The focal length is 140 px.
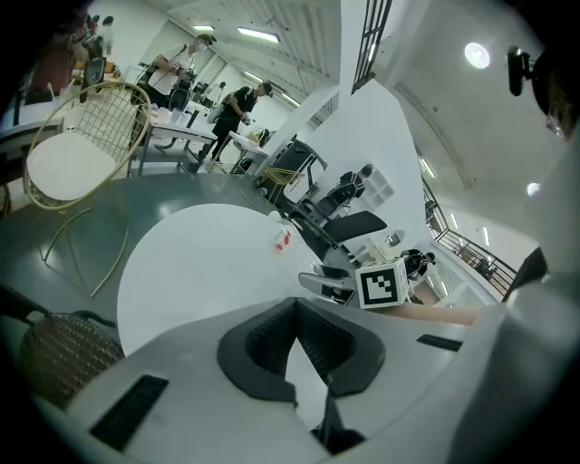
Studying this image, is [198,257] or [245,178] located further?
[245,178]

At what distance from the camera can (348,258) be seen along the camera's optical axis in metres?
3.364

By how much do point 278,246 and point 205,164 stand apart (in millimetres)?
2310

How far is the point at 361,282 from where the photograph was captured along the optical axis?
194mm

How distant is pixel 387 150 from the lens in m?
2.466

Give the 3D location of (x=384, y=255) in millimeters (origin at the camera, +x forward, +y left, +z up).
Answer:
(3182, -2381, -594)

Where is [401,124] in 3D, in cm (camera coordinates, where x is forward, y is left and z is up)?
(217.0, -247.2, 248.8)

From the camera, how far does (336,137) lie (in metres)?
2.654

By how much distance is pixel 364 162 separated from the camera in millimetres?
2678

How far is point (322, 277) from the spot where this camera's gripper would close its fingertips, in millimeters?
161

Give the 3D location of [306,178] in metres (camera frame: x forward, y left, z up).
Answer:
(2.087, -0.210, 0.850)

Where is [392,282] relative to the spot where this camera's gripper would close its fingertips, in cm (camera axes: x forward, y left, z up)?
(5.9, -13.7, -2.0)

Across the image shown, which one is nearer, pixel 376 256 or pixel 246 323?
pixel 246 323

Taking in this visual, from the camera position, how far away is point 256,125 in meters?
4.821

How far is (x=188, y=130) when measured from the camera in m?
0.840

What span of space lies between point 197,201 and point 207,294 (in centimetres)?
125.2

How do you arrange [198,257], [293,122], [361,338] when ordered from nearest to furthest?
1. [361,338]
2. [198,257]
3. [293,122]

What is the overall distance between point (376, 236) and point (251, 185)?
10.352 feet

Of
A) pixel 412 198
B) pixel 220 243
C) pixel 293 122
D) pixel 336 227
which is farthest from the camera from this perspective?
pixel 412 198

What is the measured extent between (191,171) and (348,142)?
304.1 centimetres

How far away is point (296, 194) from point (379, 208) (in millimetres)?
2128

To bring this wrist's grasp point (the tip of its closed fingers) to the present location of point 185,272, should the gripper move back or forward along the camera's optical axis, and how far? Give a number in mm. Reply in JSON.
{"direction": "forward", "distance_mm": 59}

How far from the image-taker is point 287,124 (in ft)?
6.842

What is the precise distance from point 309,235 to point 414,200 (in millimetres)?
3316

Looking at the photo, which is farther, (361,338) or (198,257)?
(198,257)

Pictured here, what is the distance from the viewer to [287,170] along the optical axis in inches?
76.39

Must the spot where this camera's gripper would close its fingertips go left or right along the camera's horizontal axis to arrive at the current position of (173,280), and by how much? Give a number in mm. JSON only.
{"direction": "left", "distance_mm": 174}
